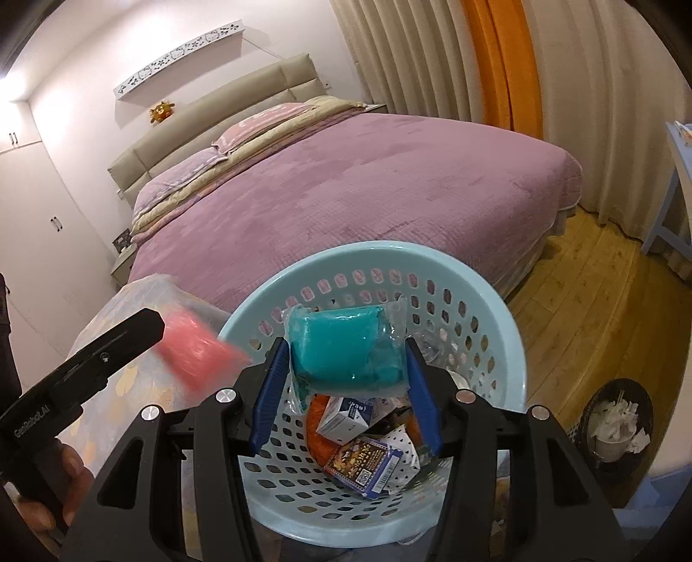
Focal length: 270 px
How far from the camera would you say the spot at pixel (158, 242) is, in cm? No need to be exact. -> 111 cm
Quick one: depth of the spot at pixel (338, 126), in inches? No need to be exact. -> 55 in
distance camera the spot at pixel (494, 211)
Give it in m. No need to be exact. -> 0.53 m
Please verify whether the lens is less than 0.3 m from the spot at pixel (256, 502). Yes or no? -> Yes
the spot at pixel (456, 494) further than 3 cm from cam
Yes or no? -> Yes
